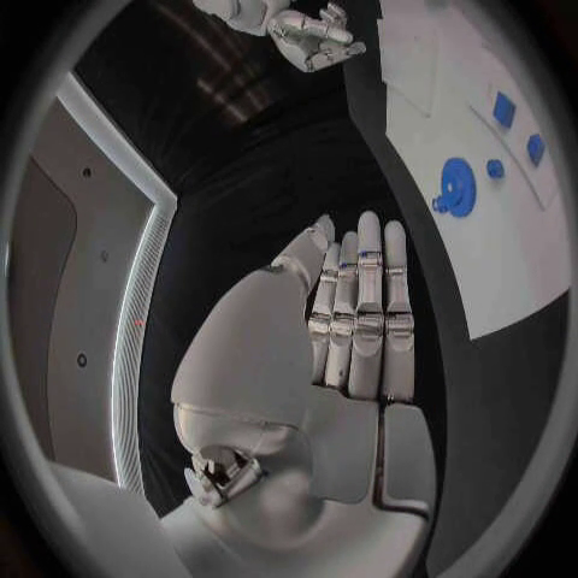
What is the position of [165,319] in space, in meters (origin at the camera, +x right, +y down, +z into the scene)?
(-1.015, 0.195, 1.085)

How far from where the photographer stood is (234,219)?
102.2 centimetres

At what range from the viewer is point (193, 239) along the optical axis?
118.1 cm

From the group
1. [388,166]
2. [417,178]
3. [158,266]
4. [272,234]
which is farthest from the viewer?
[158,266]

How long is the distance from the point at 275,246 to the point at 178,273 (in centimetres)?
89.2

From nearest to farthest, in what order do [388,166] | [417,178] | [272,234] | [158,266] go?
[417,178]
[388,166]
[272,234]
[158,266]

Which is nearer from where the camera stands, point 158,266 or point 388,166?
point 388,166

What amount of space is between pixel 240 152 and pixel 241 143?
0.232ft

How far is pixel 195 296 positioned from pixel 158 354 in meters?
0.595

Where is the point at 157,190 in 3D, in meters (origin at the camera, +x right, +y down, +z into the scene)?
(-1.495, -0.883, 1.335)

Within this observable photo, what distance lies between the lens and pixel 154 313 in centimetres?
118.3

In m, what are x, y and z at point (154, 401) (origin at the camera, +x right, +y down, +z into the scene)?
(-1.079, 0.710, 0.906)

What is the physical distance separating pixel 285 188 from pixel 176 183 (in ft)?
4.895

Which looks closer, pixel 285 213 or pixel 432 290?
pixel 432 290

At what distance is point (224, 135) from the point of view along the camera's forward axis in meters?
1.086

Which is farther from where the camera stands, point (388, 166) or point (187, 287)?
point (187, 287)

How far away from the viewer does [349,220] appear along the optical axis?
0.713m

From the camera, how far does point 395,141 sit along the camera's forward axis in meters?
0.250

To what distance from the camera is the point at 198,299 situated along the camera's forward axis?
97.1 centimetres

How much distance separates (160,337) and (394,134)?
163.3 centimetres

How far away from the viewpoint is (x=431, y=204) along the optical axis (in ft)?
0.624

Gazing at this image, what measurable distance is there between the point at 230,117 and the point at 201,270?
3.254 ft

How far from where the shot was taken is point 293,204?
862 millimetres
